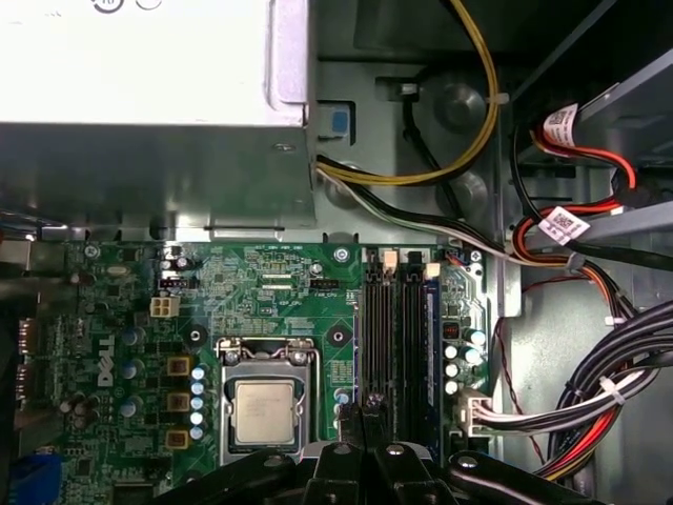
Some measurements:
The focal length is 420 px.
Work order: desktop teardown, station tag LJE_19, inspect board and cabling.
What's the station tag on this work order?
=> The station tag is LJE_19.
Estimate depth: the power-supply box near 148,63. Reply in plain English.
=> The distance from the camera to the power-supply box near 148,63 is 8.4cm.
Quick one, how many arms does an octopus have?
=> An octopus has eight arms.
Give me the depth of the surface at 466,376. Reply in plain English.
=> Measured from the camera, the surface at 466,376 is 21.5cm away.
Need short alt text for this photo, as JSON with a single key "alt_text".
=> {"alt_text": "Top-down view into an open desktop computer with a green motherboard, a metal box at upper left and bundled cables on the right"}
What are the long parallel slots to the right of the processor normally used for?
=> They hold the computer's memory (RAM) modules.
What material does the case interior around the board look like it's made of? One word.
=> Metal
